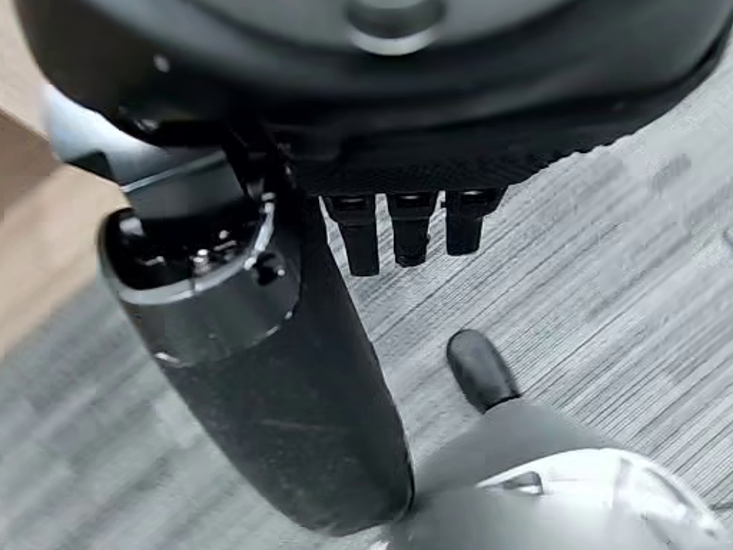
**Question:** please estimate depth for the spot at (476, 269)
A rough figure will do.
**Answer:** Depth: 0.59m.

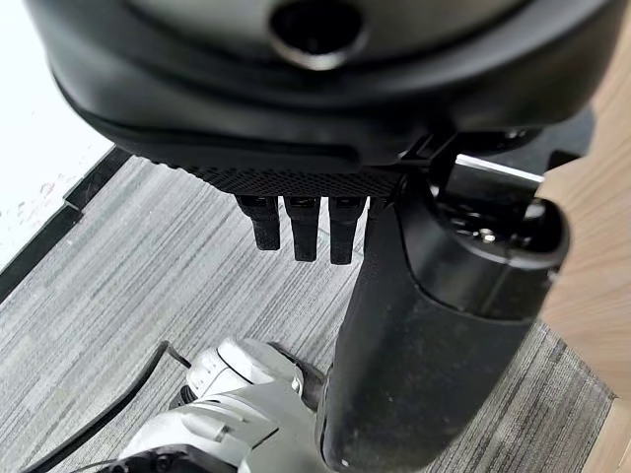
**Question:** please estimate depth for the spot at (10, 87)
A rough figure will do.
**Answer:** Depth: 0.52m.

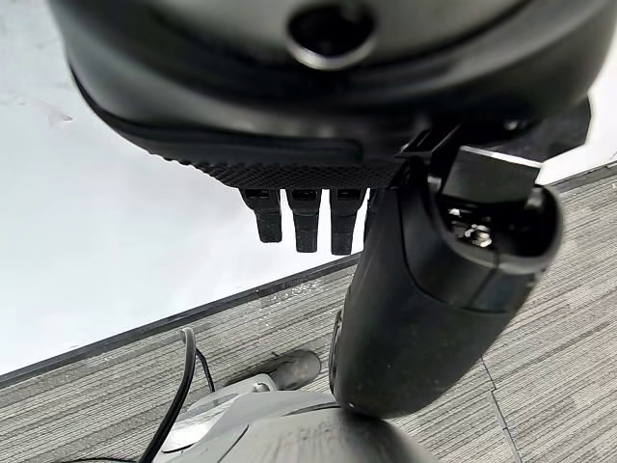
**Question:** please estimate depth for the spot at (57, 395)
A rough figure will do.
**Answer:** Depth: 0.50m.

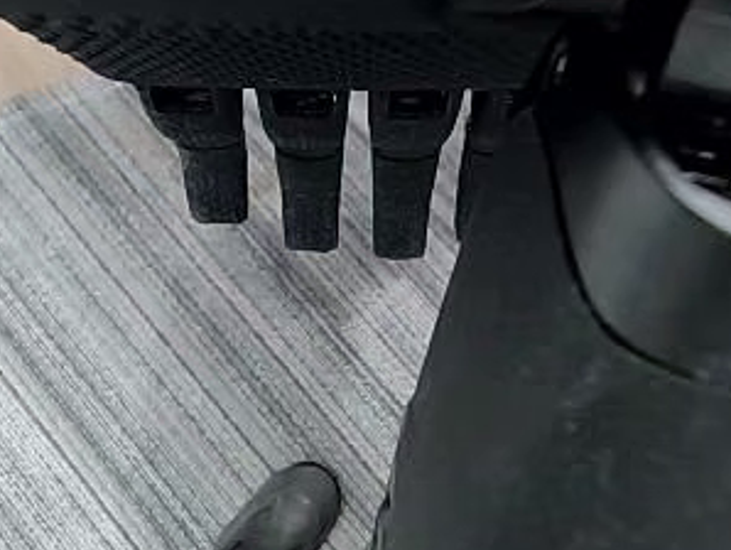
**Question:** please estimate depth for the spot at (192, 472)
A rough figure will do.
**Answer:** Depth: 0.58m.

